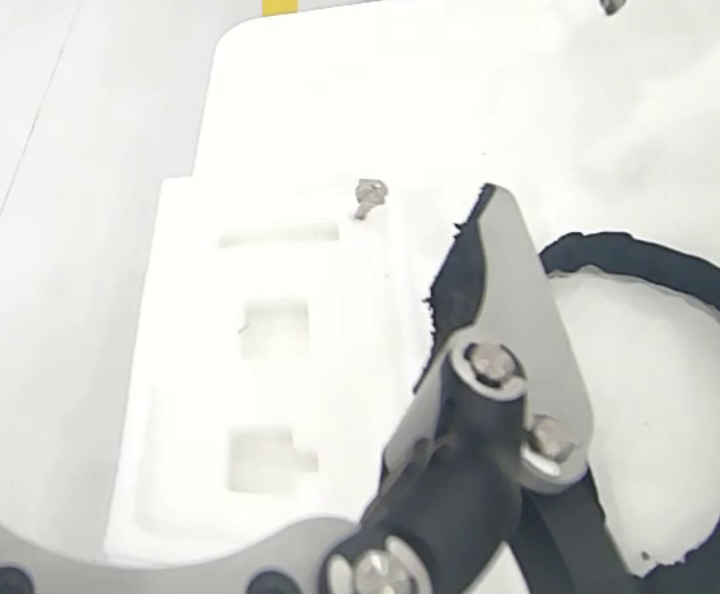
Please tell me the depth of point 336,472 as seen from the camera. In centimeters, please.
around 42.3 cm
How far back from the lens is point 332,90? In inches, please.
around 25.2 in
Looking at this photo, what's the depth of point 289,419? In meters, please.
around 0.441 m
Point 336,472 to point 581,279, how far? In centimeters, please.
around 22.9 cm
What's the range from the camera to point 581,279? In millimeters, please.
around 522 mm
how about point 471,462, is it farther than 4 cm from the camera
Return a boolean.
true
